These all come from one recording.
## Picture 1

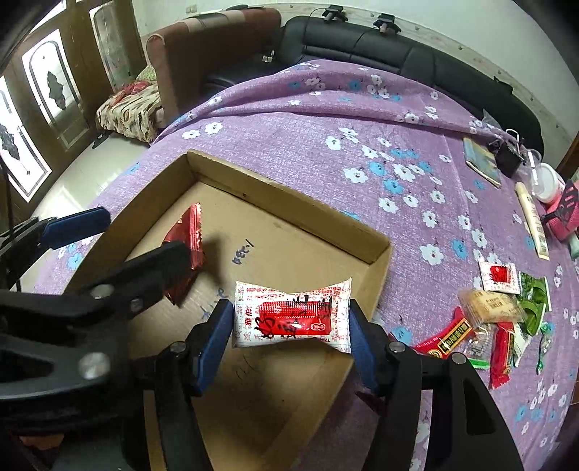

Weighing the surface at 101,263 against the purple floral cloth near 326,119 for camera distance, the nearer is the surface at 101,263.
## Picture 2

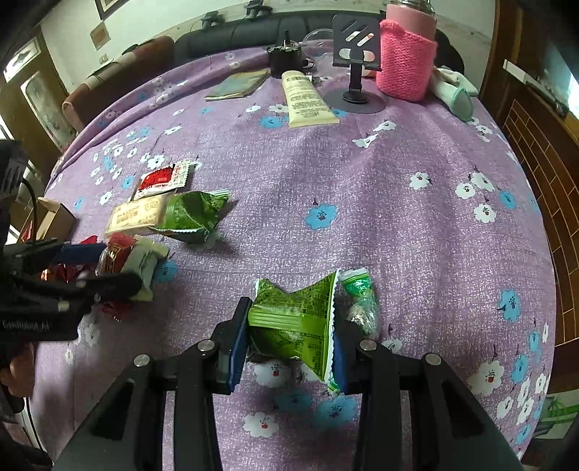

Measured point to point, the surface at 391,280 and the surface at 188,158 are 220 millimeters apart.
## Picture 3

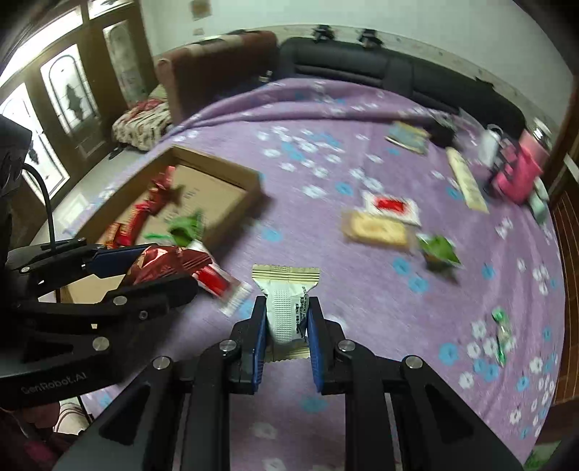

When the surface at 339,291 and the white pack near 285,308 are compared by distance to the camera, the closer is the white pack near 285,308.
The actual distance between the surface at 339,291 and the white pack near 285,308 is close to 121 millimeters.
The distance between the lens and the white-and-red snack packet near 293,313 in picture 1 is 104 millimeters.
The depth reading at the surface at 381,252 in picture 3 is 231 millimeters.
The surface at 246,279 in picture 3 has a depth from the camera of 222 millimeters.
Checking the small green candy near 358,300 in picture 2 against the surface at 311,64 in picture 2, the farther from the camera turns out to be the surface at 311,64 in picture 2.
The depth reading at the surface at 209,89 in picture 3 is 1113 millimeters.
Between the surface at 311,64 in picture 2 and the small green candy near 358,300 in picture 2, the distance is 387 millimeters.
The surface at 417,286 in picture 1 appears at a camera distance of 165 millimeters.
